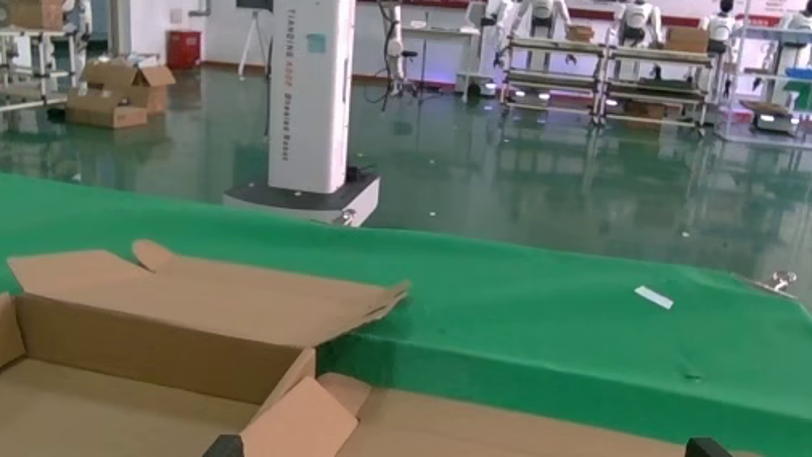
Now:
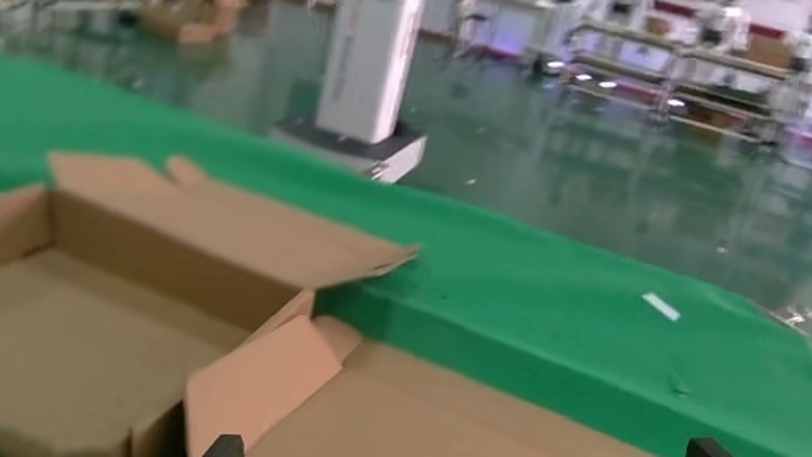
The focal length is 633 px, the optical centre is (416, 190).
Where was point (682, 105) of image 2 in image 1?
[617, 103]
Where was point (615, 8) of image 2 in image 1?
[535, 23]
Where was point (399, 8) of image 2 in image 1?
[332, 58]
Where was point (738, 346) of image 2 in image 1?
[735, 321]
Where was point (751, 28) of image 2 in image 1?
[665, 20]
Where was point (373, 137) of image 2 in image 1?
[329, 187]
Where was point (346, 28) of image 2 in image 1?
[283, 85]
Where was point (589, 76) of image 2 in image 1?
[524, 92]
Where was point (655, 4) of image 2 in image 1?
[572, 13]
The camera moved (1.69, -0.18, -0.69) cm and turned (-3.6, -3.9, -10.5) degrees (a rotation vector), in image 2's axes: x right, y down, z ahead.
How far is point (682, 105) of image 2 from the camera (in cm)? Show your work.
Match in image 1: (617, 103)
Lens distortion: small
With the camera's turn undone = (617, 103) rotated by (3.6, 3.9, 10.5) degrees = (684, 103)
Shift in x = 684 - 682 = 2 px, too small to triangulate
Estimated depth ≈ 566.4 cm
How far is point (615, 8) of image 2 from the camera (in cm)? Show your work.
Match in image 1: (535, 23)
Lens distortion: small
With the camera's turn undone = (535, 23) rotated by (3.6, 3.9, 10.5) degrees = (616, 6)
Shift in y = 6 - 8 = -2 px, too small to triangulate
Estimated depth ≈ 577.3 cm
